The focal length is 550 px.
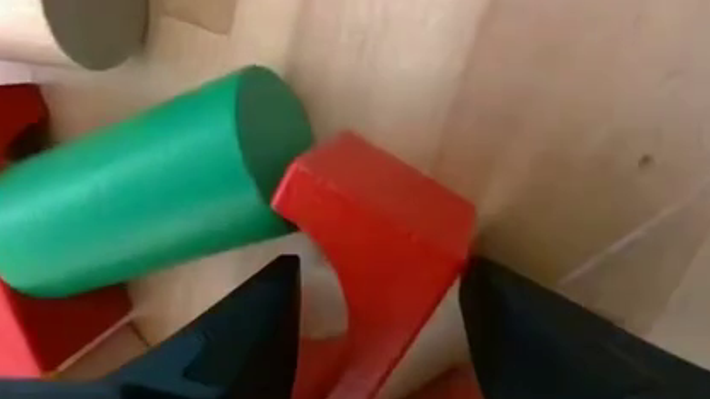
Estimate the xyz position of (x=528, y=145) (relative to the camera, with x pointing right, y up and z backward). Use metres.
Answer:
(0.031, 0.010, -0.101)

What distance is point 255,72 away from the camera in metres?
0.096

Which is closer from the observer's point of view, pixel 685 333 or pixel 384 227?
pixel 384 227

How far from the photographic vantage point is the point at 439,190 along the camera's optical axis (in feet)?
0.336

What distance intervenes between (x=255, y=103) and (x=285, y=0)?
2.5 centimetres

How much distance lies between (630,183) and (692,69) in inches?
0.80

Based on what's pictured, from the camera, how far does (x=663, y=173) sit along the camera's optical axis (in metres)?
0.097

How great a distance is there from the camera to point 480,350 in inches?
3.67

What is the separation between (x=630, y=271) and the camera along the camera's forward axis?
0.102 metres

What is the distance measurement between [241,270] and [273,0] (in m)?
0.058

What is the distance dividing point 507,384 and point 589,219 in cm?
3.5

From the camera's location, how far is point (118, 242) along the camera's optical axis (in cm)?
9.3

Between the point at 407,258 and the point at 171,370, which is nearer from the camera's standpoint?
the point at 171,370

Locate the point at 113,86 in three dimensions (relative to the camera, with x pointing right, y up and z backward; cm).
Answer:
(-5.3, 2.5, -11.8)

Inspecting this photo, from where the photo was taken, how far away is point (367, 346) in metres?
0.088

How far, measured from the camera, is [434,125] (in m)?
0.103

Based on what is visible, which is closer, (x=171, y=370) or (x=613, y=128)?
(x=171, y=370)
